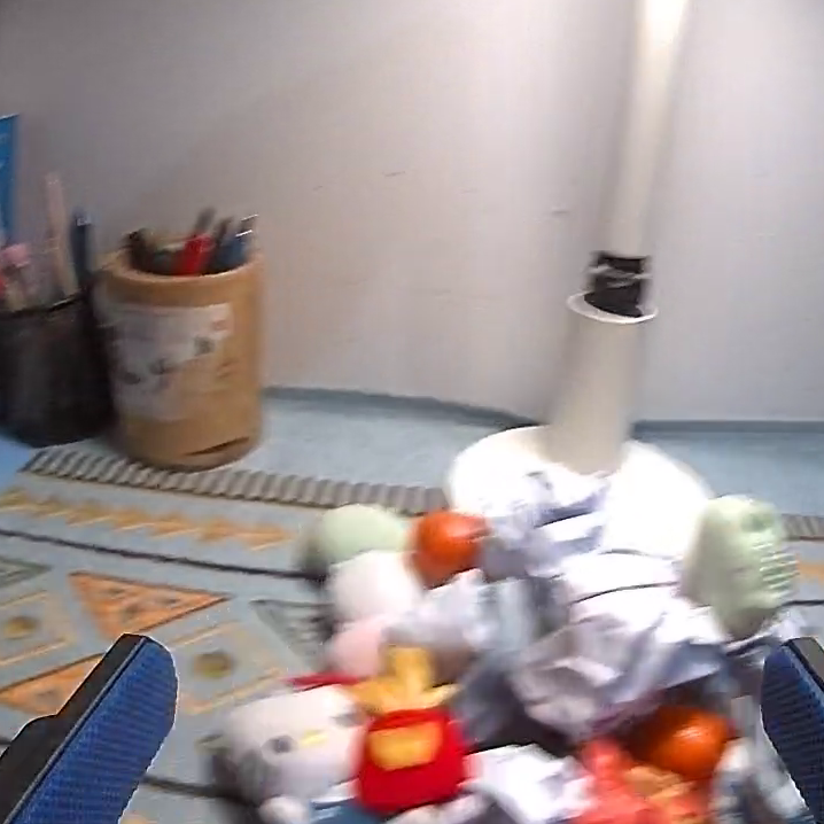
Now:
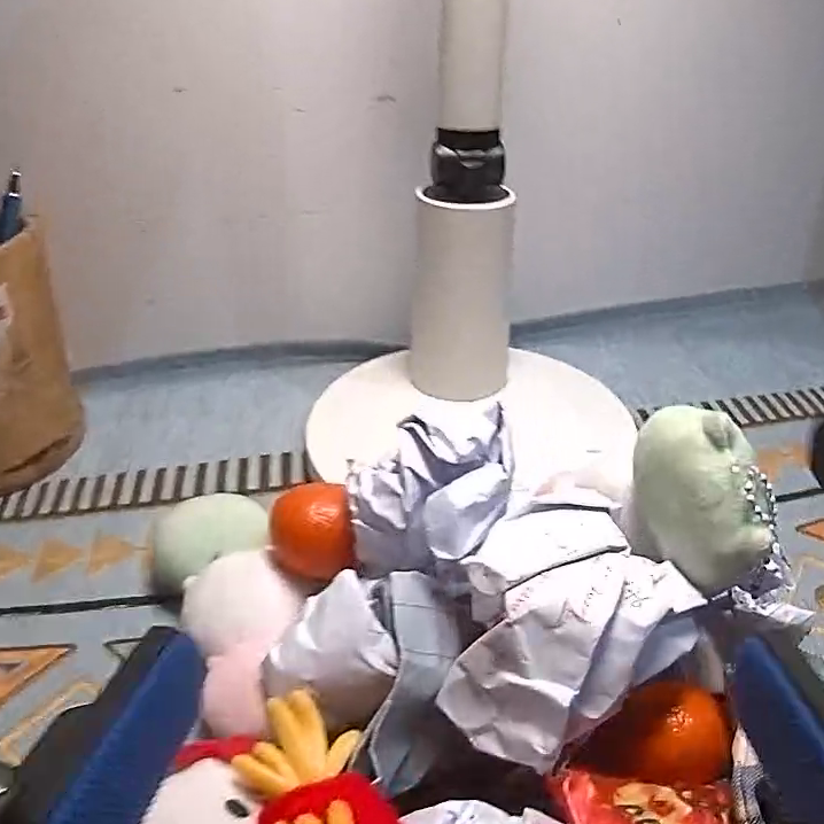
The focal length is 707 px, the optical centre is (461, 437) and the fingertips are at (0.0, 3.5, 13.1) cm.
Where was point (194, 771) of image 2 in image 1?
[317, 692]
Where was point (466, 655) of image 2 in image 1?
[538, 645]
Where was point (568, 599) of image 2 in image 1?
[619, 612]
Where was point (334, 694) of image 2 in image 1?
[438, 656]
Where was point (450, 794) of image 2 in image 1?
[511, 743]
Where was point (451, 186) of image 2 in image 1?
[600, 299]
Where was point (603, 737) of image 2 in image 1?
[628, 731]
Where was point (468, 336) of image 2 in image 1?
[597, 423]
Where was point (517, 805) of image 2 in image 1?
[557, 752]
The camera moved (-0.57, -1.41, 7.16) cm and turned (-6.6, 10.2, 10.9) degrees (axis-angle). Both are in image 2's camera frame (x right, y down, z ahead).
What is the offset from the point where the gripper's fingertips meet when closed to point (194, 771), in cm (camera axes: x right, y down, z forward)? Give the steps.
In image 1: (317, 692)
Lens distortion: too large to triangulate
Depth by eye: about 16.4 cm
Right of the camera: about -7.1 cm
Down from the camera: about 8.9 cm
From the fingertips = (right, down, depth) - fingertips = (-7.1, 8.9, 16.4) - (0.0, 3.5, 13.1) = (-7.1, 5.4, 3.3) cm
Would the fingertips close on that exact spot? no
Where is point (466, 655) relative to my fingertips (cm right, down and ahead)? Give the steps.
In image 1: (538, 645)
Lens distortion: small
Corrected for the turn = (538, 645) rotated by (6.6, -10.2, -10.9) degrees = (441, 552)
Disparity in y = 552 - 655 = -103 px
Pixels from centre = 552 - 437 = 115 px
Depth = (focal length * move down - pixels from centre * move ahead) / disparity = (707 * (-1.41) - 115 * 7.16) / (-103) = (-996.87 - 823.4) / (-103) = -1820.27 / (-103) = 17.7 cm
Right of the camera = (x - centre x) * depth / focal length = (466 - 461) * 17.7 / 707 = 0.1 cm
Down from the camera = (y - centre y) * depth / focal length = (655 - 437) * 17.7 / 707 = 5.5 cm
From the fingertips = (right, down, depth) - fingertips = (0.1, 5.5, 17.7) - (0.0, 3.5, 13.1) = (0.1, 2.0, 4.6) cm
Would the fingertips close on that exact spot? no
